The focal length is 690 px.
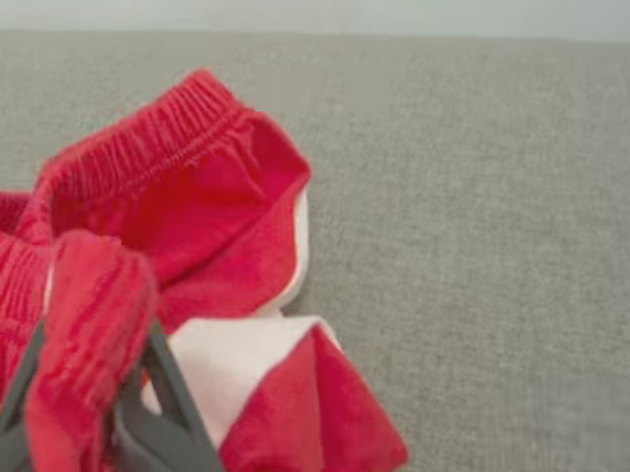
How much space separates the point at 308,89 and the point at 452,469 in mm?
183

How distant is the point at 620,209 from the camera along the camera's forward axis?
0.241m

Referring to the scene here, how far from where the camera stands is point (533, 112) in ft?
0.948

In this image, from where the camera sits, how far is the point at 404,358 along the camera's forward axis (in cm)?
19.1

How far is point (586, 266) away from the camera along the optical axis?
0.723 feet

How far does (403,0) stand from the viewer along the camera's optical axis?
0.515 meters

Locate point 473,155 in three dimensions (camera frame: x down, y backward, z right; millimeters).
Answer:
(-28, -263, 53)

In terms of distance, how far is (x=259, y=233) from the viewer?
7.20 inches

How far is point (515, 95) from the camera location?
301 mm

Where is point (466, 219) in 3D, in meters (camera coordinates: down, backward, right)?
(-0.005, -0.234, 0.045)

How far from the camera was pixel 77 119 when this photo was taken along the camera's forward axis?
11.05 inches

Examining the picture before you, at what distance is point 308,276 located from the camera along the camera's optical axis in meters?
0.211

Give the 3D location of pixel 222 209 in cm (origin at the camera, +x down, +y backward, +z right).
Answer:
(-0.7, -17.9, -2.4)
